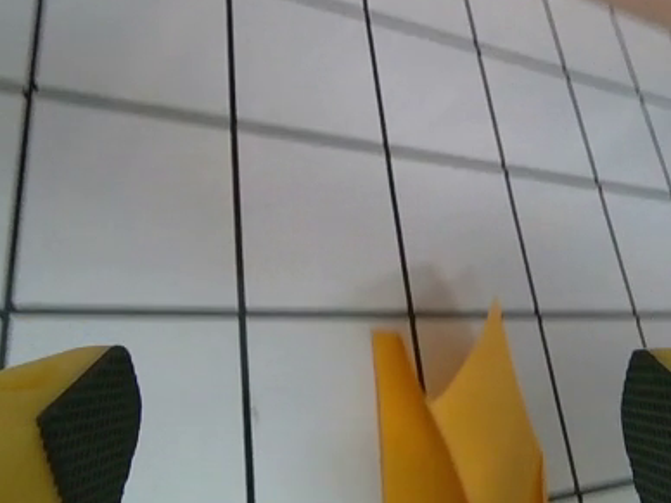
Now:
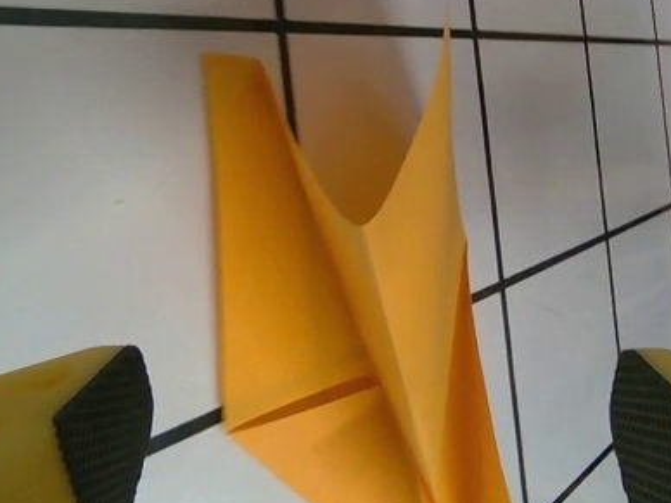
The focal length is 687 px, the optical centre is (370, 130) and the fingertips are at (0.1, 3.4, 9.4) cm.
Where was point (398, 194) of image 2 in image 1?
[460, 383]
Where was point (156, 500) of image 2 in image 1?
out of view
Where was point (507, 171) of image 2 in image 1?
[576, 411]
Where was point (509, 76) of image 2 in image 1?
[569, 341]
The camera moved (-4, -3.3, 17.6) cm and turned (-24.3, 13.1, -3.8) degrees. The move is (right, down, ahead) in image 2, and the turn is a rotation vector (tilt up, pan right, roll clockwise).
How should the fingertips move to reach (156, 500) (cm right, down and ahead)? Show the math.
In image 1: out of view, so can't triangulate
Depth by eye ≈ 15.8 cm
Right of the camera = (x - centre x) × depth / focal length = (156 - 370) × 15.8 / 687 = -4.9 cm
Down from the camera = (y - centre y) × depth / focal length = (500 - 130) × 15.8 / 687 = 8.5 cm
From the fingertips = (right, down, depth) - fingertips = (-4.9, 8.5, 15.8) - (0.1, 3.4, 9.4) = (-5.0, 5.1, 6.4) cm
Is that point where the fingertips would close? no
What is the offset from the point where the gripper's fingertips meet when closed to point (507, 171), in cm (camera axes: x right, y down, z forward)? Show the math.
In image 1: (576, 411)
Lens distortion: small
Without the rotation = (576, 411) rotated by (24.3, -13.1, 3.8) degrees = (395, 107)
Shift in x = 395 - 507 = -112 px
Pixels from centre = 395 - 370 = 25 px
Depth = (focal length × move right - pixels from centre × move ahead) / shift = (687 × (-4) - 25 × 17.6) / (-112) = (-2748 - 440) / (-112) = -3188 / (-112) = 28.5 cm
Right of the camera = (x - centre x) × depth / focal length = (507 - 370) × 28.5 / 687 = 5.7 cm
Down from the camera = (y - centre y) × depth / focal length = (171 - 130) × 28.5 / 687 = 1.7 cm
From the fingertips = (right, down, depth) - fingertips = (5.7, 1.7, 28.5) - (0.1, 3.4, 9.4) = (5.6, -1.7, 19.1) cm
Is that point where the fingertips would close? no
